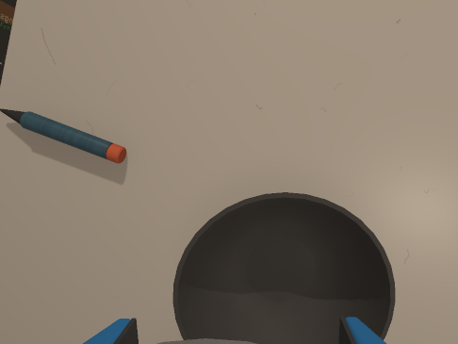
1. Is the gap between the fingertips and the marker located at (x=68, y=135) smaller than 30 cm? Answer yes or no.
yes
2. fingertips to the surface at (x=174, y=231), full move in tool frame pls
Travel 6.0 cm left, 0.2 cm up and 11.7 cm forward.
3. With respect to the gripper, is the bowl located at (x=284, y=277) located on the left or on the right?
I'm going with right.
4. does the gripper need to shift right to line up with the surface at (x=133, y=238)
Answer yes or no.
no
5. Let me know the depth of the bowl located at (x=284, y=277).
22.8 cm from the camera.
